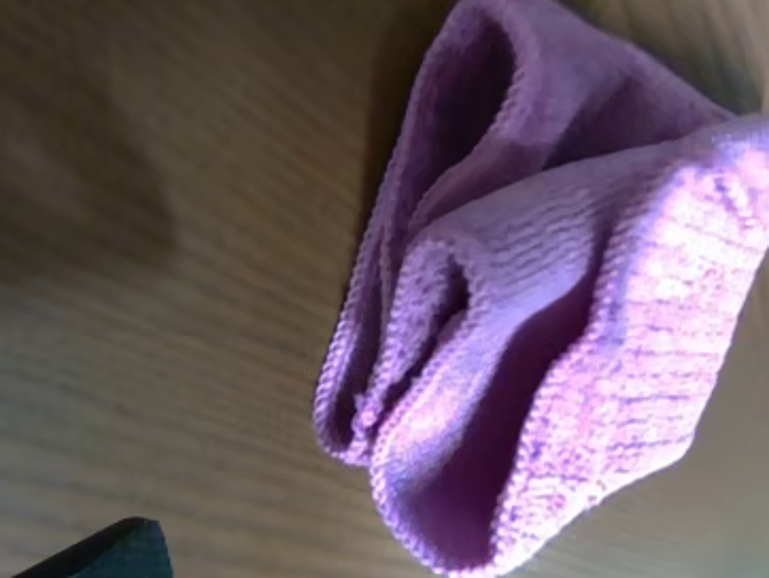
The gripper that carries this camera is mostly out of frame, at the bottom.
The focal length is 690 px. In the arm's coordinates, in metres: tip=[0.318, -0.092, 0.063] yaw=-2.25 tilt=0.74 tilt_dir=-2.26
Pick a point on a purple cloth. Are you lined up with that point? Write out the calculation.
Purple cloth: at (574, 215)
Spot straight below the gripper: (227, 347)
Gap right in the image: about 0.050 m
Gap up in the image: about 0.031 m
Image right, in the arm's axes = (cos(yaw), sin(yaw)) = (cos(-2.25), sin(-2.25)) = (-0.628, -0.778)
Image up, in the arm's axes = (-sin(yaw), cos(yaw)) = (0.778, -0.628)
Move = gap right * image right + gap up * image up = 0.050 * (-0.628, -0.778) + 0.031 * (0.778, -0.628) = (-0.007, -0.058) m
New position = tip + move = (0.318, -0.092) + (-0.007, -0.058) = (0.311, -0.150) m
Distance to move = sqrt((-0.007)^2 + (-0.058)^2) = 0.058 m
Lined up (within 0.02 m)? 0.058 >= 0.02, so no
